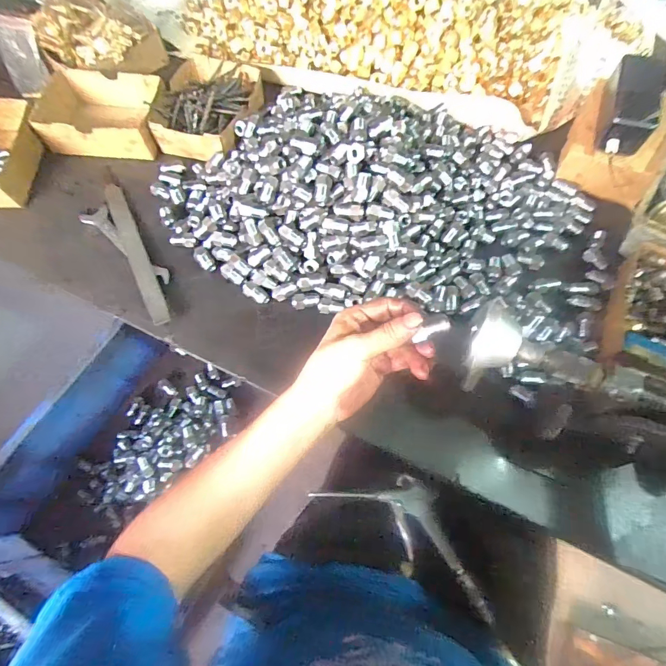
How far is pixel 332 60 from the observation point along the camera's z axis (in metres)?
0.673

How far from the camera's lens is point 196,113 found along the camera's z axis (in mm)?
604

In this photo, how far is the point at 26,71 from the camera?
0.625 m

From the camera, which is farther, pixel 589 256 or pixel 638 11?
pixel 638 11

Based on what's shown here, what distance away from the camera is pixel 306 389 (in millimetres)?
317

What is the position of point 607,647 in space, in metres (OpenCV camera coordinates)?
(0.598, 0.687, 0.851)

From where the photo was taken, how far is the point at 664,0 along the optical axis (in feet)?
2.406

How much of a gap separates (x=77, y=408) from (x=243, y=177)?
427 millimetres

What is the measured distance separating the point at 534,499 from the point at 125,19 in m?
0.921

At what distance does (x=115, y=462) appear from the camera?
0.618 m

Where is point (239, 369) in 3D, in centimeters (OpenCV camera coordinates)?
(-11.9, 4.7, 49.5)

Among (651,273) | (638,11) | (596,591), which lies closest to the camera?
(651,273)

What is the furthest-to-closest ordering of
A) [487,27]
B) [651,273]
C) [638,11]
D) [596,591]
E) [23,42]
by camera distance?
[596,591] → [638,11] → [487,27] → [23,42] → [651,273]

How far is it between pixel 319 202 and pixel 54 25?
559 mm

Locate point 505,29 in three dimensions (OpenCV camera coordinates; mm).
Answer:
(295, -518, 666)

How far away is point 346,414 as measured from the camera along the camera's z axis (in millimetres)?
329

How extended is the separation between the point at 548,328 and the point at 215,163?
0.510 metres

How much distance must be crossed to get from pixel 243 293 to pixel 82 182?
32.6 cm

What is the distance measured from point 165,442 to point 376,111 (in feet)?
1.912

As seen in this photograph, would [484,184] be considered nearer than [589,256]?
No

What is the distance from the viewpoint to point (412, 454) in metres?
0.446

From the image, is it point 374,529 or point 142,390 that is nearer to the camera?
point 374,529

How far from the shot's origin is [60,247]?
0.551 meters
